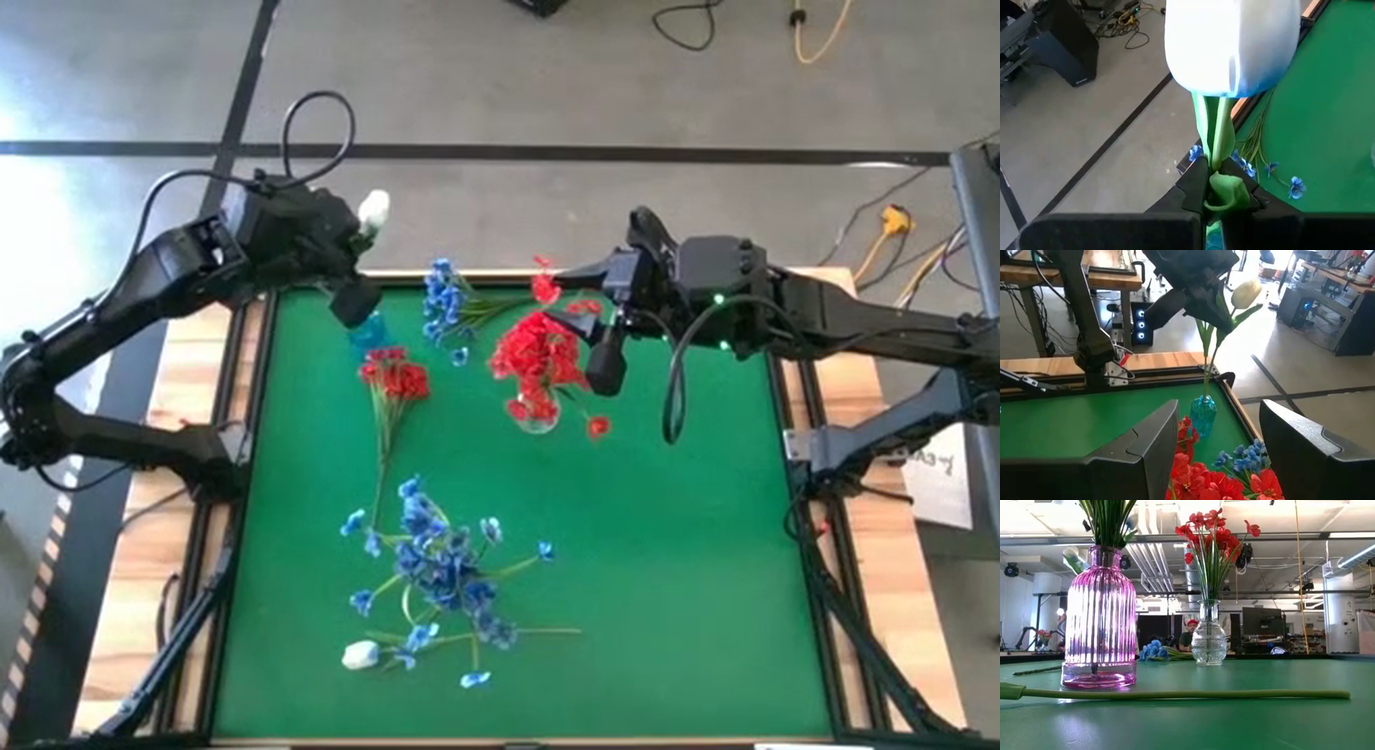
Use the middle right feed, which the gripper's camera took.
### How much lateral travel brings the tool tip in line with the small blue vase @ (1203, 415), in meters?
Left by 0.011 m

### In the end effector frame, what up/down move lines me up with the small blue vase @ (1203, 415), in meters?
Down by 0.228 m

